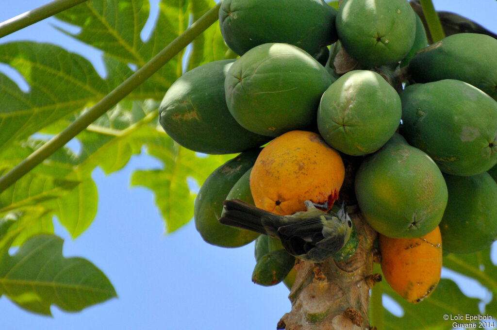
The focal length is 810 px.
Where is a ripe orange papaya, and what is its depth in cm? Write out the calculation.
Pixel: (295, 173)
Opposite edges: (251, 190), (340, 157)
Span in pixels = √((340 − 251)² + (190 − 157)²) = 95 px
Actual span ≈ 11.4 cm
Distance = focal length × actual span ÷ span in pixels = 810 × 11.4 ÷ 95 = 97.2 cm
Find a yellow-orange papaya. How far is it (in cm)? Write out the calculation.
Pixel: (412, 264)
Opposite edges: (409, 239), (416, 302)
Span in pixels = √((416 − 409)² + (302 − 239)²) = 63 px
Actual span ≈ 8.3 cm
Distance = focal length × actual span ÷ span in pixels = 810 × 8.3 ÷ 63 = 106.7 cm
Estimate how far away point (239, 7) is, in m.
1.120
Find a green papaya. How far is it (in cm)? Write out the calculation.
Pixel: (205, 113)
Opposite edges: (178, 78), (234, 152)
Span in pixels = √((234 − 178)² + (152 − 78)²) = 93 px
Actual span ≈ 13.0 cm
Distance = focal length × actual span ÷ span in pixels = 810 × 13.0 ÷ 93 = 113.2 cm
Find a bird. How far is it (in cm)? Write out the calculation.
Pixel: (294, 227)
Opposite edges: (223, 213), (348, 239)
Span in pixels = √((348 − 223)² + (239 − 213)²) = 128 px
Actual span ≈ 14.5 cm
Distance = focal length × actual span ÷ span in pixels = 810 × 14.5 ÷ 128 = 91.8 cm
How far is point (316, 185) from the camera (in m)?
0.955
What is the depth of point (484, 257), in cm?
163.1
